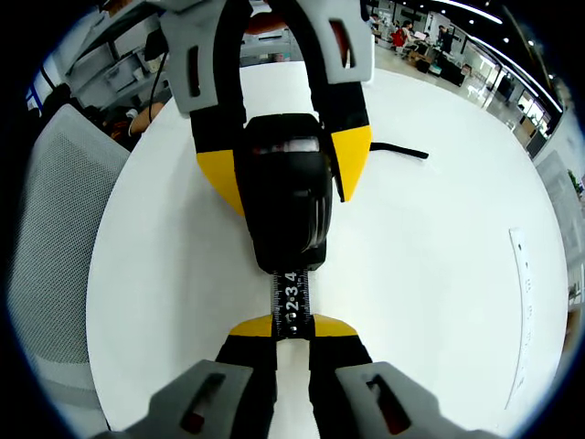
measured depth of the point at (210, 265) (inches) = 5.5
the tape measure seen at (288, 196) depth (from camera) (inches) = 3.1
